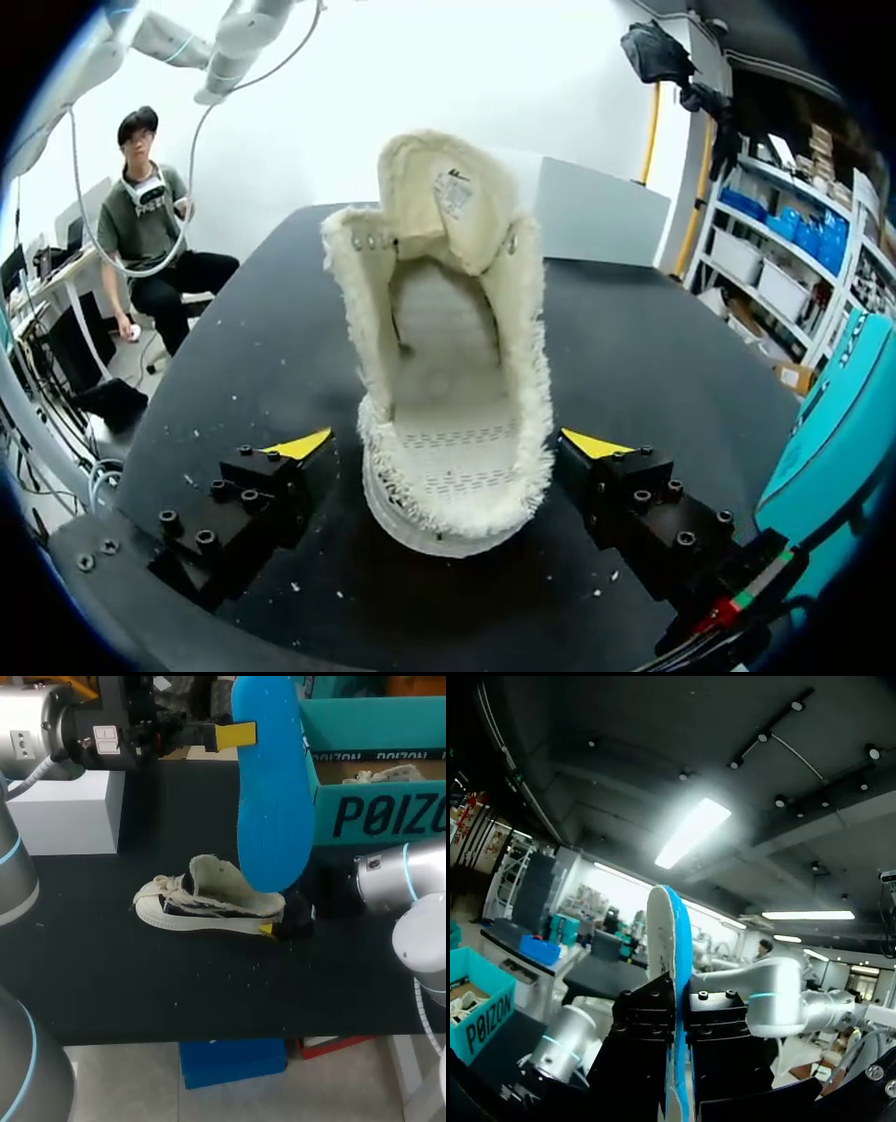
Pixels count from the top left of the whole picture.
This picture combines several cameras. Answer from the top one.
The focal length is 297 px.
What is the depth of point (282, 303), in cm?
24.0
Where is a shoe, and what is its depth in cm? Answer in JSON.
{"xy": [448, 418], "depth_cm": 14.4}
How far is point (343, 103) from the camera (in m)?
1.037
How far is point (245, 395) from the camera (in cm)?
15.0
